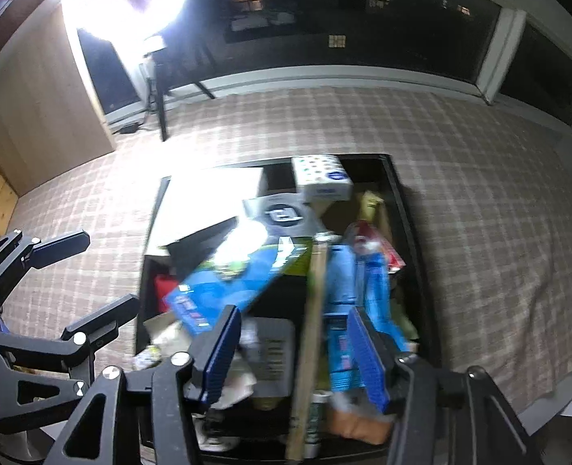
<question>Between the surface at (x=280, y=304) and the surface at (x=239, y=73), which is nearer the lens? Answer in JSON.</question>
<answer>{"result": "surface at (x=280, y=304)"}</answer>
<question>Is the surface at (x=286, y=80) located more distant from the camera compared to the surface at (x=367, y=168)? Answer in JSON.</question>
<answer>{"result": true}</answer>
<question>The surface at (x=366, y=450) nearer to the lens than the surface at (x=446, y=143)? Answer in JSON.</question>
<answer>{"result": true}</answer>
<question>Quick one: depth of the surface at (x=191, y=369) (m)? Answer in JSON.</question>
<answer>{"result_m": 0.070}</answer>
<question>If I drew a straight line from the surface at (x=191, y=369) to the surface at (x=367, y=168), how long would it be (m)? Answer in JSON.</question>
<answer>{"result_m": 0.314}</answer>
